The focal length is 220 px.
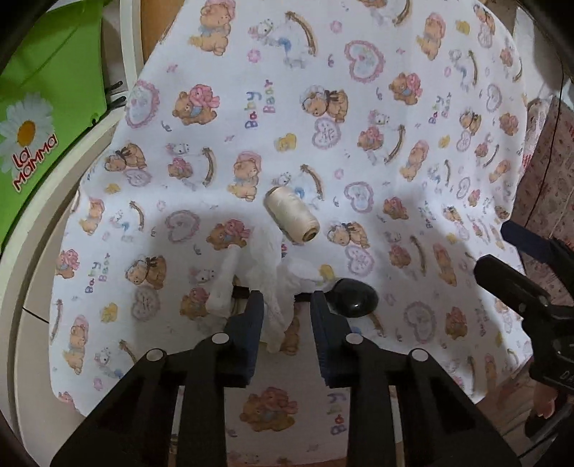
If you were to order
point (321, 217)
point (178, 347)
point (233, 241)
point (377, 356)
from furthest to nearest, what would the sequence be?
point (321, 217)
point (233, 241)
point (178, 347)
point (377, 356)

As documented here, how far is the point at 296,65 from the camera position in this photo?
0.396ft

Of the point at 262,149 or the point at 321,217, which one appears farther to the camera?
the point at 321,217

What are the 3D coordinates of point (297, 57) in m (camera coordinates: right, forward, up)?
(0.009, 0.116, 0.128)

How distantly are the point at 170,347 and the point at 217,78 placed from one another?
180mm

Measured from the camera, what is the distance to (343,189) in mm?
203

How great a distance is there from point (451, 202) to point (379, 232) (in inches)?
5.76

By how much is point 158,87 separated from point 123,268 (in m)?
0.14

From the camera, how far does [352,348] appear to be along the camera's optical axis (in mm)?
72

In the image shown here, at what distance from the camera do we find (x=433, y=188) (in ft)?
0.70

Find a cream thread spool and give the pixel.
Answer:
(292, 215)

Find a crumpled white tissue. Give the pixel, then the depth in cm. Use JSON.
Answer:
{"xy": [265, 272], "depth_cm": 14.5}

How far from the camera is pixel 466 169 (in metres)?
0.20

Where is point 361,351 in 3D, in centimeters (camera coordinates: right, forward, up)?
(2.8, 7.0, -4.1)

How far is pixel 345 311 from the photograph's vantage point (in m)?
0.14

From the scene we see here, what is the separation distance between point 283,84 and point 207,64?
0.06m

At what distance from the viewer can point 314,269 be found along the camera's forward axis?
16.0cm

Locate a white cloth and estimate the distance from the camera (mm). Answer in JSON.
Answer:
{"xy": [358, 107], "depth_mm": 148}

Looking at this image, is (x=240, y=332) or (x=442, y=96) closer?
(x=240, y=332)

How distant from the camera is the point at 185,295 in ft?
0.45
